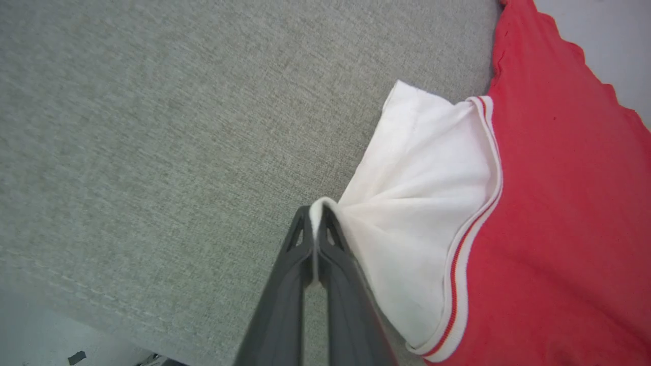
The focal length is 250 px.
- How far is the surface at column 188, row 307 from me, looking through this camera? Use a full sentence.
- The distance from the camera to the surface at column 188, row 307 comes out to 10.6 centimeters.
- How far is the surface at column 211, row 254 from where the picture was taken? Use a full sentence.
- Measured from the camera, the surface at column 211, row 254 is 10.9 centimeters away.
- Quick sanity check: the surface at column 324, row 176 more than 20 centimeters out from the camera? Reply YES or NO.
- NO
